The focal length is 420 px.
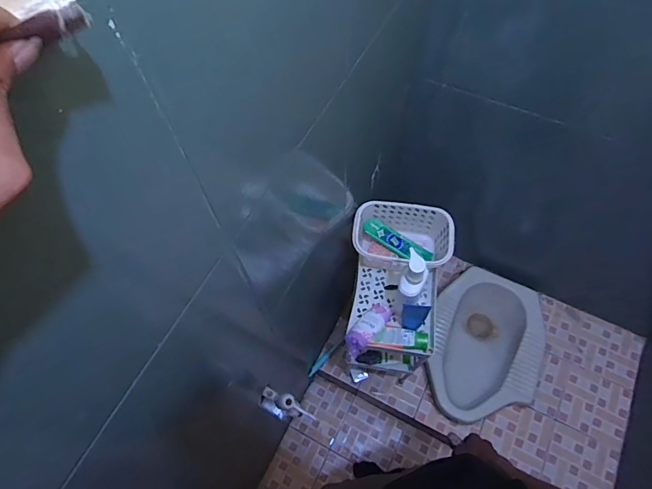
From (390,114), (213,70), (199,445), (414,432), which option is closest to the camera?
(213,70)

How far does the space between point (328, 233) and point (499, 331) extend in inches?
34.33

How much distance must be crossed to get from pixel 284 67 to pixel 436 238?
56.5 cm

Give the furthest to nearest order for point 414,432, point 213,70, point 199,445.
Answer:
1. point 414,432
2. point 199,445
3. point 213,70

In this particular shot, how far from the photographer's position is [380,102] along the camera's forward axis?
1054 mm

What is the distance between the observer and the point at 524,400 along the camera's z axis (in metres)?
1.40

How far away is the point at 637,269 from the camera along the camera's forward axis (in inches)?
52.60

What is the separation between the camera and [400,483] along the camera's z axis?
662mm

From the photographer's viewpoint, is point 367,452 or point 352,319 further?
point 367,452

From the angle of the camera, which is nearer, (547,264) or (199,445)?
(199,445)

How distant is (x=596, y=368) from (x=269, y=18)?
1510mm

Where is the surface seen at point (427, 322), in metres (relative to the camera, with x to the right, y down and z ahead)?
(0.252, 0.192, 1.042)

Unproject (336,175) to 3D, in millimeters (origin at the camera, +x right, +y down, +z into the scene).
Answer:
(26, -183, 1112)

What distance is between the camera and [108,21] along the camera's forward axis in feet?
0.75

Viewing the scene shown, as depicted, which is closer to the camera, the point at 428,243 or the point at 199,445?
the point at 428,243

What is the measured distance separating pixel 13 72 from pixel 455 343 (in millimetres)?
1525

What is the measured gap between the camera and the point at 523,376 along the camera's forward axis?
1.43 m

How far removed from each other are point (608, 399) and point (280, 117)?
1382 mm

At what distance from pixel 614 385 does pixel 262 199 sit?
132.3 centimetres

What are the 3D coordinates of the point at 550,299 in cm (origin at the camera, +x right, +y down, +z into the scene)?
(83.7, 20.5, 157.3)

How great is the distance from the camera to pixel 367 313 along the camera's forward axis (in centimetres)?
102.1

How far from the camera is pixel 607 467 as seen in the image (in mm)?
1328

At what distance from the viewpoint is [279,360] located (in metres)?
1.54
